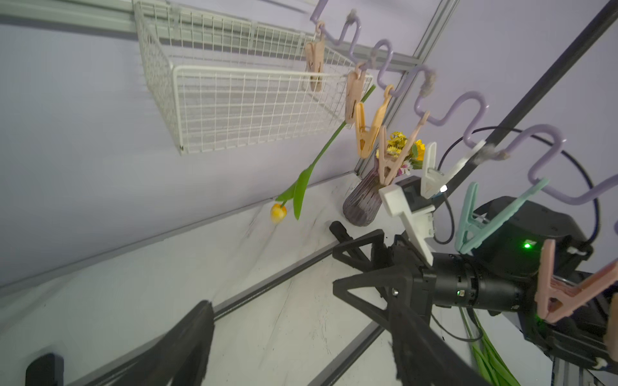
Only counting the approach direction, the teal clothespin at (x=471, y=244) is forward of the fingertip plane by 0.114 meters.
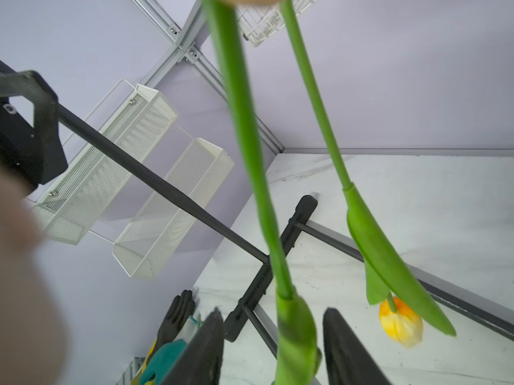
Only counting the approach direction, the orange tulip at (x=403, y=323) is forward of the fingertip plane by 0.059 meters.
